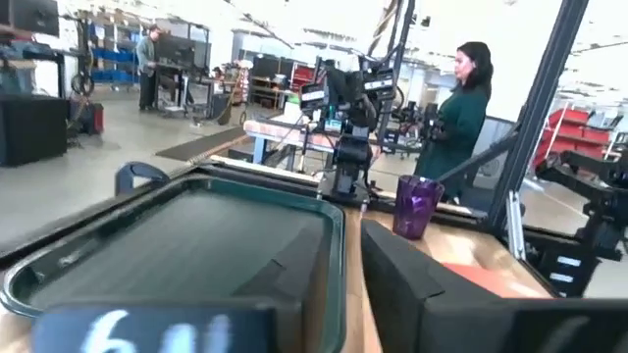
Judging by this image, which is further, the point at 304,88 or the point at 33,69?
the point at 33,69

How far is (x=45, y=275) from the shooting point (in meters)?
0.351

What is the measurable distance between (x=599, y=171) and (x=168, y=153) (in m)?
4.108

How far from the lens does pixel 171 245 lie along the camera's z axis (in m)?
0.466

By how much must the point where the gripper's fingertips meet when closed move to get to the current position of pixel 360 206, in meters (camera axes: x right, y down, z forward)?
(0.094, 0.045, 0.638)

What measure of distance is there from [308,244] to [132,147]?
449.1 cm

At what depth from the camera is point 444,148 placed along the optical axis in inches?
71.61

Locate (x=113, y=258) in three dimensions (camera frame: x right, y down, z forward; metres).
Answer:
(-0.264, 0.103, 0.410)

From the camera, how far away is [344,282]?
0.421 m

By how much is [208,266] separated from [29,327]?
0.185m

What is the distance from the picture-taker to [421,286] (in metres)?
0.063

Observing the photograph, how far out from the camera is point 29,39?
3.306 meters

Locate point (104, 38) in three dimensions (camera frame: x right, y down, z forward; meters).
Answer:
(-3.202, -2.124, 4.751)

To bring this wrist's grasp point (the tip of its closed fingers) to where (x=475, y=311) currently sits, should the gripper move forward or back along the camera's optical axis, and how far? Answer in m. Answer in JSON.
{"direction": "back", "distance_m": 0.066}

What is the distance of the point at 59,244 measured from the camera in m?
0.382

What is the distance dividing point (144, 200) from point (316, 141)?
136.2cm

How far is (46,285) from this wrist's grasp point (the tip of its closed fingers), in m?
0.394

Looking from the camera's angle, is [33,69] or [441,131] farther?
[33,69]

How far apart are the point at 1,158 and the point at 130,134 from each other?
186.8cm

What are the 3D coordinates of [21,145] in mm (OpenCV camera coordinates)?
(-2638, -299, 2810)

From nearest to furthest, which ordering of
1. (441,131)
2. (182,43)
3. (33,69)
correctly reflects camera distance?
(441,131) → (33,69) → (182,43)

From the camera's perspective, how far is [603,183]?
0.720 metres

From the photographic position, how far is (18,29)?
3.179 metres

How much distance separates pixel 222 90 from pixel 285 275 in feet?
18.545

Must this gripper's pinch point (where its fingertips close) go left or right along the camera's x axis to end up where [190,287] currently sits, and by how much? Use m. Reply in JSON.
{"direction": "left", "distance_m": 0.163}

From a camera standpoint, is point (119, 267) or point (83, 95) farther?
point (83, 95)

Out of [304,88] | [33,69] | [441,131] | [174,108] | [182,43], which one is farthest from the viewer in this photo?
[174,108]
